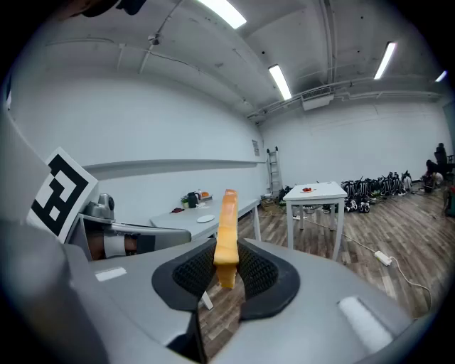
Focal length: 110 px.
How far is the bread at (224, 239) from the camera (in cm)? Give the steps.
True span ~ 2.2 cm
Endpoints: (216, 239), (237, 239)
Apparent span = 237 - 216 = 21 px
Distance = focal length * true span / apparent span = 110 * 2.2 / 21 = 11.5 cm
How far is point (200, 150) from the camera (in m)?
1.73
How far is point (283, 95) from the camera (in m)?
1.96
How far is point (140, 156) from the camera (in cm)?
105.5
